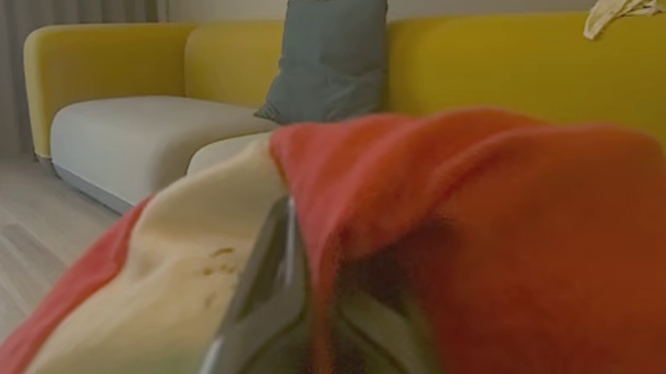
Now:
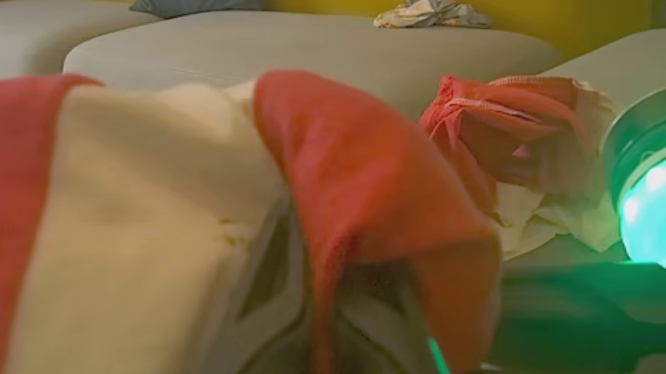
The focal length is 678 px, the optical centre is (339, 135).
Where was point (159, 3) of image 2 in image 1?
[283, 112]
